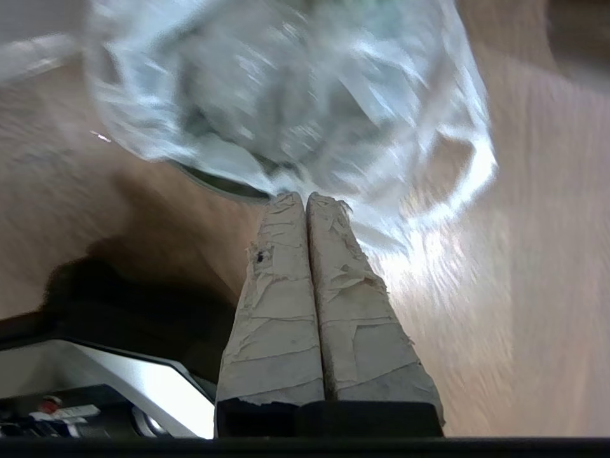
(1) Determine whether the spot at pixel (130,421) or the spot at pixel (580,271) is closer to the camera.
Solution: the spot at pixel (130,421)
